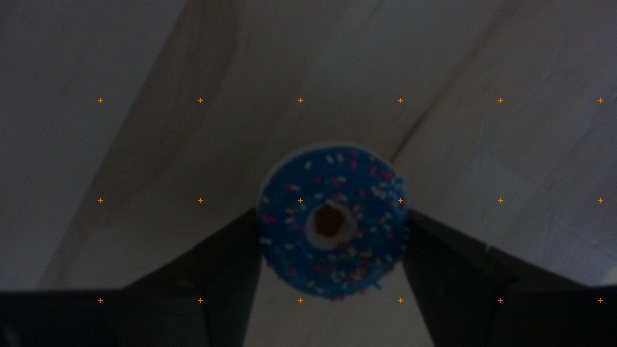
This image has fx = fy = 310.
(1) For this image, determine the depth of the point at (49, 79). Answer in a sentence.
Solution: I'd say 9.8 cm.
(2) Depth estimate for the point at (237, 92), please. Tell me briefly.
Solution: 10.0 cm, roughly.
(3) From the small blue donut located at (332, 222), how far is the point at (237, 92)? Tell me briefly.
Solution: Around 5.1 cm, point to point.
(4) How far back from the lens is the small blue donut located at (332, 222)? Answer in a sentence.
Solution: The small blue donut located at (332, 222) sits about 9.2 cm away.
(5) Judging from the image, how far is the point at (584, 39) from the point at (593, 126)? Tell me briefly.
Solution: Straight line: 2.9 cm.
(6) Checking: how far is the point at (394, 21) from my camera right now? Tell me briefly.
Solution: Estimated at 9.8 cm.
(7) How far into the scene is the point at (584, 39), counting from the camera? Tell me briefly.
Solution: Roughly 10.1 cm from the viewpoint.
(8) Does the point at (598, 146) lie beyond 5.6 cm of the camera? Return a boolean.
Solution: true
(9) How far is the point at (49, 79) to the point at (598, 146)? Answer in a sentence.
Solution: The distance is about 18.4 cm.
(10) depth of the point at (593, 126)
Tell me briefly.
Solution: Depth: 10.6 cm.
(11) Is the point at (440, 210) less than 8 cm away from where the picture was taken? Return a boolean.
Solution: false
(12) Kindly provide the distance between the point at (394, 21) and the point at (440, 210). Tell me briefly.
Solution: Approximately 6.5 cm.
